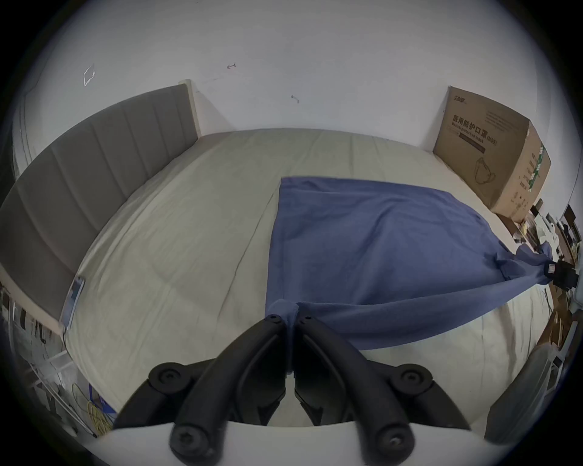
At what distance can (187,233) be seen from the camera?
31.0 centimetres

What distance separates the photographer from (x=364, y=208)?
329mm

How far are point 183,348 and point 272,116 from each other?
1030 millimetres

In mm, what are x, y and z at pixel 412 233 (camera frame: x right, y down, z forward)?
(236, 0, 286)

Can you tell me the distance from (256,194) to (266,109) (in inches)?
27.87

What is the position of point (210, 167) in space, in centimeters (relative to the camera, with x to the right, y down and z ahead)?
(-27.4, -22.6, 51.4)

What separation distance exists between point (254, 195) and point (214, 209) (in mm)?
99

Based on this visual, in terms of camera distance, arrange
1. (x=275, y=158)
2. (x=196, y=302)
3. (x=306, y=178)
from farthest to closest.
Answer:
(x=275, y=158)
(x=306, y=178)
(x=196, y=302)

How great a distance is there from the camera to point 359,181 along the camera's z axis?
409 millimetres

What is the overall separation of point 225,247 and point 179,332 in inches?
6.35

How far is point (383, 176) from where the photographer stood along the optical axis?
466 millimetres

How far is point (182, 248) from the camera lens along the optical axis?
0.936 feet

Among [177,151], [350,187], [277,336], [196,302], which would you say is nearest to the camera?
[277,336]

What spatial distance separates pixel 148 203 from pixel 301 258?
1.554ft

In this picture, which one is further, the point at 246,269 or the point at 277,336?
the point at 246,269

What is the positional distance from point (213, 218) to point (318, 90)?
0.85 metres

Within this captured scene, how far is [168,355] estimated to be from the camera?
15.8cm

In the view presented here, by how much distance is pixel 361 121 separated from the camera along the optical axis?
784 millimetres

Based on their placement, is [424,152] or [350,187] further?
[424,152]

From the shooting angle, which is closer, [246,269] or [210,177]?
[246,269]

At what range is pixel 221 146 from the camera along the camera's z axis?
2.171ft

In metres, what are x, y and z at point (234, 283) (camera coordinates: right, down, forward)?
(-0.086, 0.075, 0.243)

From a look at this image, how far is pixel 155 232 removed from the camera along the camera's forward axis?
31.2 cm
